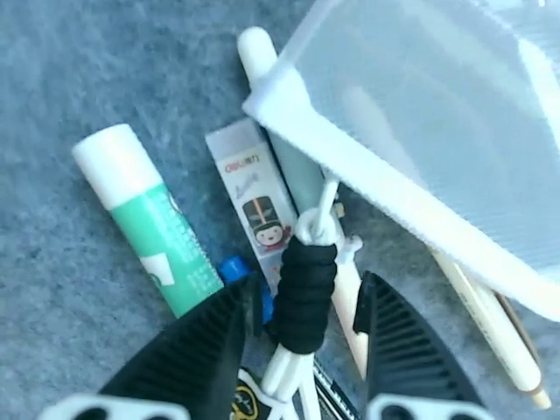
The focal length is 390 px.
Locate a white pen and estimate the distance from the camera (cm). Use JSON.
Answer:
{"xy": [490, 323], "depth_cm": 13.7}

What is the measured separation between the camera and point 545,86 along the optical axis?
0.128 m

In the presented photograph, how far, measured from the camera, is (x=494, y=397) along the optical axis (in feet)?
0.501

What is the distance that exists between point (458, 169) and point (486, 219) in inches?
0.82

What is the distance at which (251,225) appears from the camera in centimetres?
12.4

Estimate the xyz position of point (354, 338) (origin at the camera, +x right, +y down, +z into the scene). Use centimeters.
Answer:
(2.3, 4.5, 13.9)

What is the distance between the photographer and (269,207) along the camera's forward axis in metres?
0.122

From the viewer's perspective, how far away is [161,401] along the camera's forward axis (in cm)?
7.6

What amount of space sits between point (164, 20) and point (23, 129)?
60 millimetres

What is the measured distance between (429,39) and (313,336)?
9.8 centimetres

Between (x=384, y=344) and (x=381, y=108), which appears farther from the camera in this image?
(x=381, y=108)

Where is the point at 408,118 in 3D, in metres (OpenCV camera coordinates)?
(0.039, -0.030, 0.130)

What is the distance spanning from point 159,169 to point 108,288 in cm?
4.9

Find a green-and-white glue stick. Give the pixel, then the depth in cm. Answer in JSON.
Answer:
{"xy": [150, 219], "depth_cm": 12.1}

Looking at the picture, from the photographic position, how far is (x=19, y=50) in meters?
0.126

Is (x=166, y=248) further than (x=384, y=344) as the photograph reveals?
Yes

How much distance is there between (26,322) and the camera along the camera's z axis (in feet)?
0.481

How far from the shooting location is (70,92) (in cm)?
12.9

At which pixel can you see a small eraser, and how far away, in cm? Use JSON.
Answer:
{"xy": [254, 206], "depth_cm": 12.2}

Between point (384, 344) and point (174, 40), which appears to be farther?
point (174, 40)
